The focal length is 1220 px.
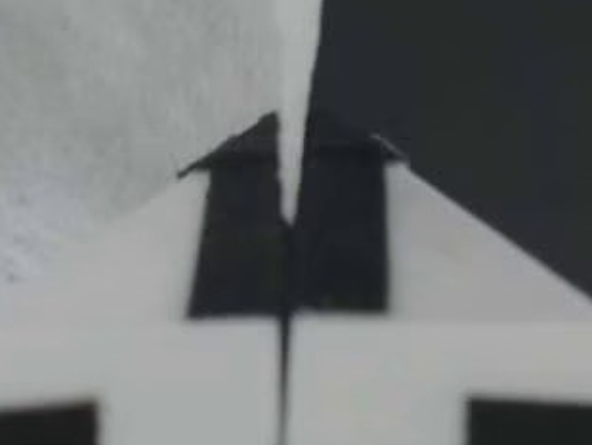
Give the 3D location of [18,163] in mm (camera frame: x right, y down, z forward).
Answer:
(-44, -9, 194)

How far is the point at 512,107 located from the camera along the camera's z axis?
24.1 cm

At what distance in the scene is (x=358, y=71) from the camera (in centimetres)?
23.6

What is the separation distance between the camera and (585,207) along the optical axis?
23.7cm

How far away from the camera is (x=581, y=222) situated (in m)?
0.24

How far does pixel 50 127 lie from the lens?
195 mm

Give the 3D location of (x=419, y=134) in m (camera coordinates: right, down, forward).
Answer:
(0.024, -0.017, 0.235)

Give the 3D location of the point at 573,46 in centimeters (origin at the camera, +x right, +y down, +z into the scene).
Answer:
(5.7, -3.6, 24.8)

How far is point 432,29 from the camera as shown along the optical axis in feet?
0.80

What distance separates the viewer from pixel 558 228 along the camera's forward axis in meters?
0.23

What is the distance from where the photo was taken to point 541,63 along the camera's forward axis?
0.24 m

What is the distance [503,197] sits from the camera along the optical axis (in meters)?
0.23
